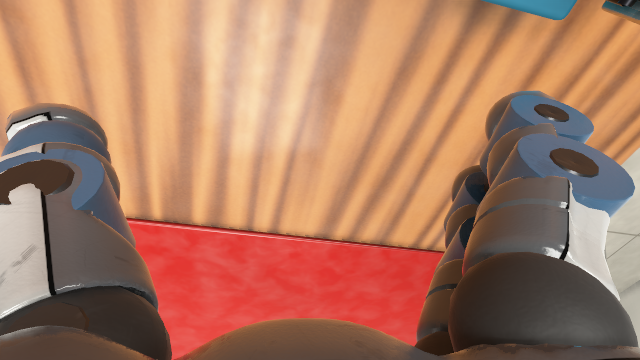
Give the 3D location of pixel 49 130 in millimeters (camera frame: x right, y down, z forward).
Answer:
(-70, -13, 86)

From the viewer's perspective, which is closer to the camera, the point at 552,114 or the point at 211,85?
the point at 552,114

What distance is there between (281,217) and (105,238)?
381 millimetres

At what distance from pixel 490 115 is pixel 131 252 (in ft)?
0.348

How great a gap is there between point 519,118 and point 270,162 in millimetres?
313

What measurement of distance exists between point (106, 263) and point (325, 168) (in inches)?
13.23

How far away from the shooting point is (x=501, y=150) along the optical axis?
0.283 ft

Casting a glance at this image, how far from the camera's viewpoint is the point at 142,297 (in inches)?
2.56

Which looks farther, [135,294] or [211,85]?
[211,85]

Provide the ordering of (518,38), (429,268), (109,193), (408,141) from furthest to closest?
(429,268), (408,141), (518,38), (109,193)

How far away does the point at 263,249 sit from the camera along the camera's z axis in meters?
0.473

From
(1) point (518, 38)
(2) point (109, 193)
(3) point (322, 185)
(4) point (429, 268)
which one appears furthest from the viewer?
(4) point (429, 268)

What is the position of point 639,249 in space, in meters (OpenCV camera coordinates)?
(1.772, 0.385, 1.845)

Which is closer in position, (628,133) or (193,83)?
(193,83)

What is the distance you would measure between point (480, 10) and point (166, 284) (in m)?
0.539

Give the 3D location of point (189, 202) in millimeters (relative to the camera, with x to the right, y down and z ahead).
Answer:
(-163, 28, 416)

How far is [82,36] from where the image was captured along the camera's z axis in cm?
28.3

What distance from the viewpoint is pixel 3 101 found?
0.317m

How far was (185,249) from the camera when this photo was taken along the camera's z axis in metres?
0.464

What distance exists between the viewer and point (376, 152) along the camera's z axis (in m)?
0.380

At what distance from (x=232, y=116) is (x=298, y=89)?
7.4 cm

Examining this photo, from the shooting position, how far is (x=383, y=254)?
0.496 m

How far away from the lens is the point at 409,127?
360 millimetres
